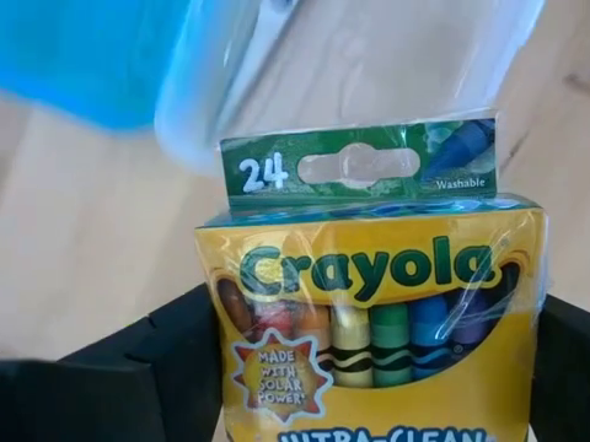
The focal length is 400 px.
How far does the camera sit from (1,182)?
0.243m

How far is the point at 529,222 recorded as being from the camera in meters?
0.072

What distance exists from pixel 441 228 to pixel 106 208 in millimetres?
209

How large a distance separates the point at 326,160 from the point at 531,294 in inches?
2.19

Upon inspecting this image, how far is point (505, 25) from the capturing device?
0.606ft

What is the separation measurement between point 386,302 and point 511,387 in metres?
0.032

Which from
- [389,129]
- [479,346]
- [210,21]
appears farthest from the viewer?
[210,21]

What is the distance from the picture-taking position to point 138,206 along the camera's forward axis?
23.2 cm

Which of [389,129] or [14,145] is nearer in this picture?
[389,129]

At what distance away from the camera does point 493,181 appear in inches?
3.71

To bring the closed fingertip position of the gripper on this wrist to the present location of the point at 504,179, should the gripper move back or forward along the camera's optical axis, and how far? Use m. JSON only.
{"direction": "forward", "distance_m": 0.089}

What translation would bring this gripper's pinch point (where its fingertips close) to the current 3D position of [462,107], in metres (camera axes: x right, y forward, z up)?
(0.063, 0.086, 0.078)

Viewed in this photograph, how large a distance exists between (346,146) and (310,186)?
0.044 feet

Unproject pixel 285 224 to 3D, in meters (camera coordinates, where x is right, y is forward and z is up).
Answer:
(-0.002, 0.080, -0.001)

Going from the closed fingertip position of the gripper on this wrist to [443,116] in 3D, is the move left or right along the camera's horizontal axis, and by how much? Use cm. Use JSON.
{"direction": "right", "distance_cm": 5.4}

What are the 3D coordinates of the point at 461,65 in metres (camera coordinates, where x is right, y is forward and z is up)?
(0.083, 0.191, 0.077)

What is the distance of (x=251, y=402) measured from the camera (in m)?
0.084

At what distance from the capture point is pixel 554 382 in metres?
0.072

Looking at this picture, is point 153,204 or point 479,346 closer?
point 479,346

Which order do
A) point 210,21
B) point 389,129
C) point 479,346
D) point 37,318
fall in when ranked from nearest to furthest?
point 479,346, point 389,129, point 210,21, point 37,318

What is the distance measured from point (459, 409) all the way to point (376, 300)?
0.029m

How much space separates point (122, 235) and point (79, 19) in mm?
113

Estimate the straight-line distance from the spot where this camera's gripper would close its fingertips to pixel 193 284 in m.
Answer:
0.149

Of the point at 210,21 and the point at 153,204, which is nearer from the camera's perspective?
the point at 210,21

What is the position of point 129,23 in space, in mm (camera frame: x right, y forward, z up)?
(-82, 209, 99)

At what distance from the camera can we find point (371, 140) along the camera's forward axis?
0.100 m

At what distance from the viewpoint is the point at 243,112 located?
21.1 cm
